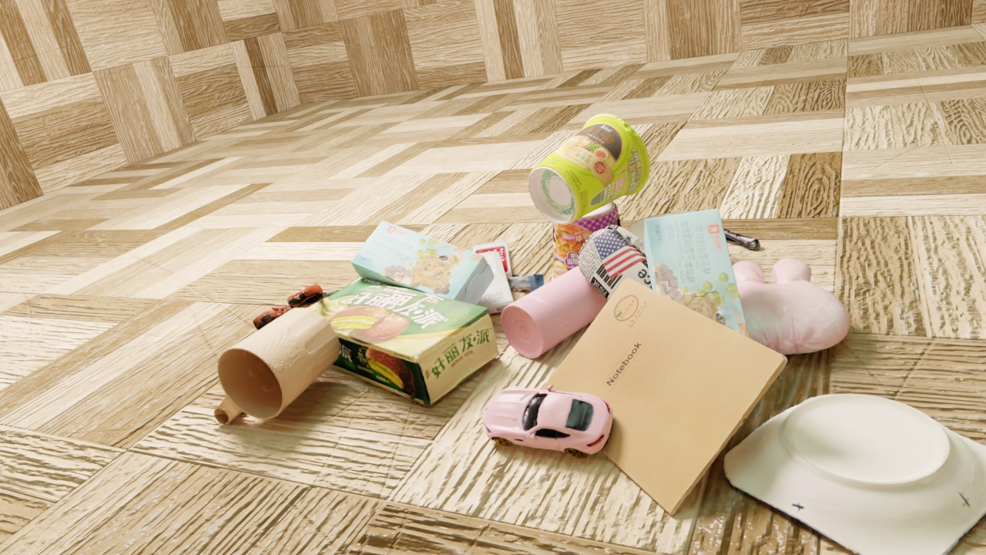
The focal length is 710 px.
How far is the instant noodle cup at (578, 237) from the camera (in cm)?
93.4
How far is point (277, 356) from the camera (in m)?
0.73
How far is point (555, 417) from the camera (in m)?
0.61
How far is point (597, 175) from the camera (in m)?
0.81
